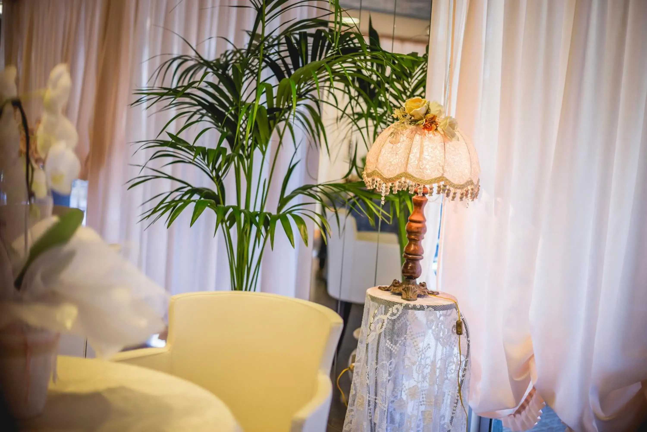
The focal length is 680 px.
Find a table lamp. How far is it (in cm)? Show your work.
Location: (418, 173)
Endpoints: (409, 299), (426, 101)
Span in the image = sqrt((426 - 409)**2 + (299 - 101)**2) = 199 px
True span ~ 53.1 cm
Distance = focal length * true span / span in the image = 680 * 53.1 / 199 = 181.4 cm
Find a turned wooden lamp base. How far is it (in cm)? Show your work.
Location: (413, 254)
Endpoints: (407, 300), (423, 187)
Span in the image = sqrt((423 - 407)**2 + (300 - 187)**2) = 114 px
True span ~ 32.3 cm
Distance = focal length * true span / span in the image = 680 * 32.3 / 114 = 192.7 cm
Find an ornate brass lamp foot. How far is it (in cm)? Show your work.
Location: (409, 289)
Endpoints: (379, 287), (437, 293)
Span in the image = sqrt((437 - 379)**2 + (293 - 287)**2) = 58 px
True span ~ 16.4 cm
Distance = focal length * true span / span in the image = 680 * 16.4 / 58 = 192.3 cm
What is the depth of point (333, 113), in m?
2.573
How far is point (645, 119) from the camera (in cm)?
186.6
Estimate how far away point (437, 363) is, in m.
1.854
